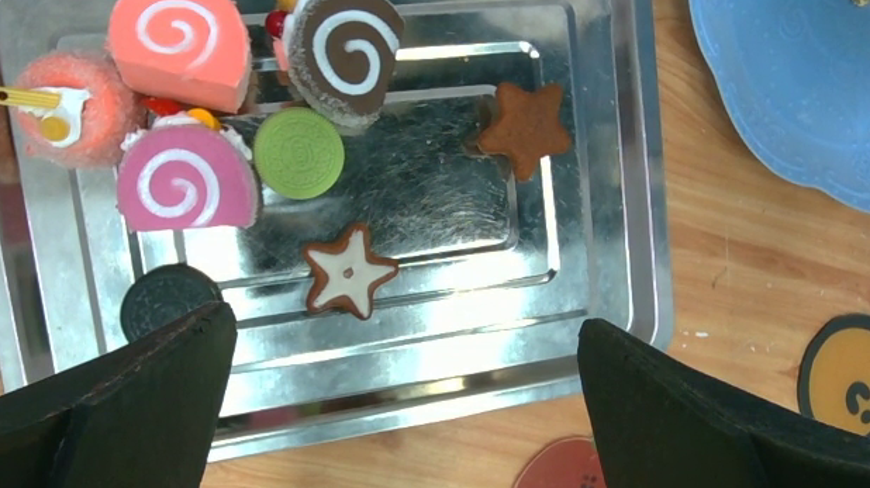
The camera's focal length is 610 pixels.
Looking from the camera, where would a wedge on the black disc near (175, 289) stop it from drifting sideways into the brown star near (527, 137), right or left?
[A] left
[B] right
-> B
Is the green disc near (299, 144) closer to the right or left edge of the photo?
[A] left
[B] right
-> A
Looking from the bottom of the picture upward, is the black disc near (175, 289) seen earlier than the brown star?
[A] no
[B] yes
-> B
A crop window is centered on the brown star. To re-center it on the green disc near (299, 144), which way should it slide, left or right?
[A] left
[B] right
-> A
If someone wants to set a spoon beside the black disc near (175, 289) on the same side as the gripper, which side, left or right, in the camera's view should they use?
[A] left
[B] right
-> B
